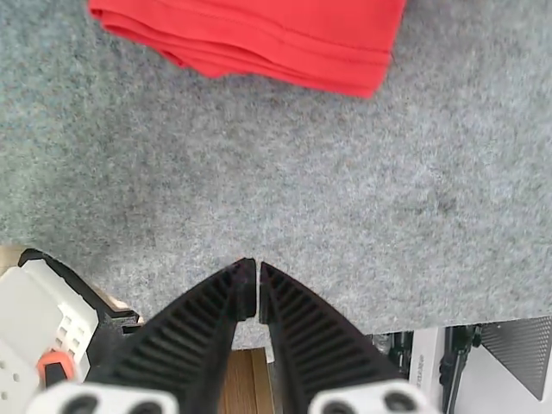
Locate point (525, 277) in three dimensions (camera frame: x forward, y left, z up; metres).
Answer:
(0.296, -0.183, -0.053)

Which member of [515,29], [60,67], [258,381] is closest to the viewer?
[60,67]

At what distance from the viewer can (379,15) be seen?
18.6cm

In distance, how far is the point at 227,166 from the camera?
0.764 feet

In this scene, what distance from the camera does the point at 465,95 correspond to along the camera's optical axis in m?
0.238

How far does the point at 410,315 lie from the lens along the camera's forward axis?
0.294m

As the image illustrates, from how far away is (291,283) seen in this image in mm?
121

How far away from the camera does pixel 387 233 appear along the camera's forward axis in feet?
0.872

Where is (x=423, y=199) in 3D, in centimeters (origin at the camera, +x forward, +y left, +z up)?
(26.0, -9.3, 0.5)

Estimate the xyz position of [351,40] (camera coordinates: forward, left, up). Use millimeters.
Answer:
(190, -33, 81)

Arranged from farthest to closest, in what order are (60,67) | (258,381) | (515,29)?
(258,381) > (515,29) > (60,67)

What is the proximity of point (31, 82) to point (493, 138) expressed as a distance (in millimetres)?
271

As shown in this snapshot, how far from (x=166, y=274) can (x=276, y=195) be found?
8.8 centimetres

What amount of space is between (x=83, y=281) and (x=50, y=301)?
26mm

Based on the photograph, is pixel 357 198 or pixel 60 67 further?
pixel 357 198

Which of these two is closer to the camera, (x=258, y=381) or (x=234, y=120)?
(x=234, y=120)

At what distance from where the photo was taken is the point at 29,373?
18.2 cm

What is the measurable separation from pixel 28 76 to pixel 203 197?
11.0cm

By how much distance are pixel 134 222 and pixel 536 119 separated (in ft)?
0.857

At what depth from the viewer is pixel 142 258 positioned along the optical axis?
24.6cm

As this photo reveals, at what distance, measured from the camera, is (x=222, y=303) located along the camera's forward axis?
0.109 meters
